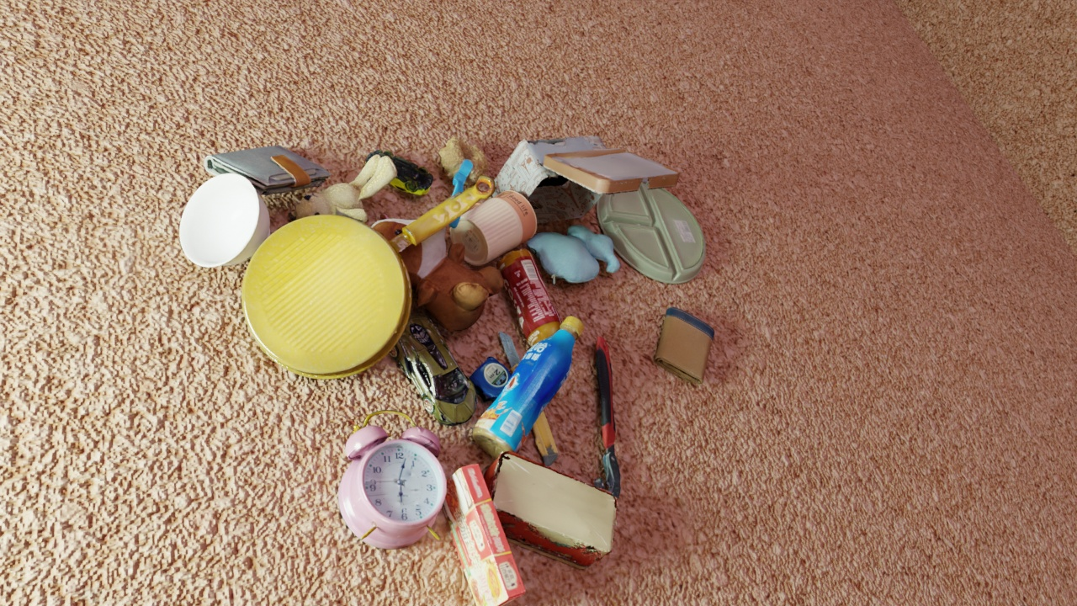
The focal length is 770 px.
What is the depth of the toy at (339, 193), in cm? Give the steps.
Edge pixels: (295, 218), (394, 162)
True size across the line of sight ≈ 15.4 cm
Apparent size = √((394 - 295)² + (218 - 162)²) = 114 px
Distance from the camera = focal length · true size / apparent size = 770 · 15.4 / 114 = 104.0 cm
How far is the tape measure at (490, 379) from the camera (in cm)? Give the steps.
Edge pixels: (504, 365), (477, 392)
True size across the line of sight ≈ 5.2 cm
Apparent size = √((504 - 477)² + (392 - 365)²) = 38 px
Distance from the camera = focal length · true size / apparent size = 770 · 5.2 / 38 = 105.4 cm
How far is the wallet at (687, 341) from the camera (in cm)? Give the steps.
Edge pixels: (692, 315), (676, 375)
True size across the line of sight ≈ 10.0 cm
Apparent size = √((692 - 676)² + (375 - 315)²) = 62 px
Distance from the camera = focal length · true size / apparent size = 770 · 10.0 / 62 = 124.2 cm
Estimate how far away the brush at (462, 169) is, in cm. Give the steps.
Edge pixels: (451, 137), (469, 185)
True size across the line of sight ≈ 7.8 cm
Apparent size = √((469 - 451)² + (185 - 137)²) = 51 px
Distance from the camera = focal length · true size / apparent size = 770 · 7.8 / 51 = 117.8 cm
